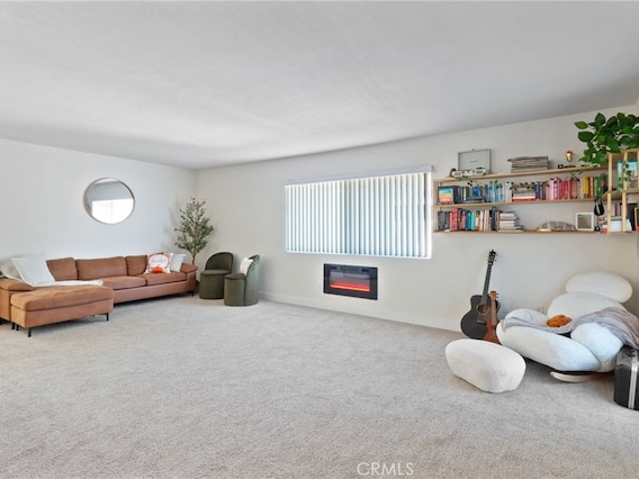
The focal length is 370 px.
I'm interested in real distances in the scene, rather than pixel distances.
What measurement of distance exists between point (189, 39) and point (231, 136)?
8.55 feet

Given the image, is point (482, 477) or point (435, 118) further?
point (435, 118)

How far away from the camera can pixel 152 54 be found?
107 inches

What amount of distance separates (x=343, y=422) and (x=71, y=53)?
3225mm

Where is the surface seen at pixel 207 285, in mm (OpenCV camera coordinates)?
(-2053, 835, 6842)

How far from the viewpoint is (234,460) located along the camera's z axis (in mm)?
2064

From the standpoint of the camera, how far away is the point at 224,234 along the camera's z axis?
7615 millimetres

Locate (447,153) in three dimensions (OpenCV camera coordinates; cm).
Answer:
(169, -114, 493)

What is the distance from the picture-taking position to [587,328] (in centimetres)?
309

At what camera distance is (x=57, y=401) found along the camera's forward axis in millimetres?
2769

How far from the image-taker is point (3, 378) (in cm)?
321

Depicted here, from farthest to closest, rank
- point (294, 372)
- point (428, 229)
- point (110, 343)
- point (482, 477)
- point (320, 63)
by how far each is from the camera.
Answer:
point (428, 229), point (110, 343), point (294, 372), point (320, 63), point (482, 477)

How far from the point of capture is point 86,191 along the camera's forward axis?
6.34m

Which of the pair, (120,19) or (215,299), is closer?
(120,19)

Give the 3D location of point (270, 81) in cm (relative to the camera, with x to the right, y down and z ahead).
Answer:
(-42, -136, 321)

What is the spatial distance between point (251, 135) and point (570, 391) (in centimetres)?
443

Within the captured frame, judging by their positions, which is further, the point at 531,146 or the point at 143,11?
the point at 531,146

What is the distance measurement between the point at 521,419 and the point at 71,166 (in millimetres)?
6960

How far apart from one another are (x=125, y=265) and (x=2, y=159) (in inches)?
92.8

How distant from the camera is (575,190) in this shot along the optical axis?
4020mm

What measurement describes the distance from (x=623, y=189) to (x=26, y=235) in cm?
749

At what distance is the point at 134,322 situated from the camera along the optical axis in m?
5.16

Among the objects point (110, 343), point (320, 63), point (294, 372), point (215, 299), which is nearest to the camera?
point (320, 63)
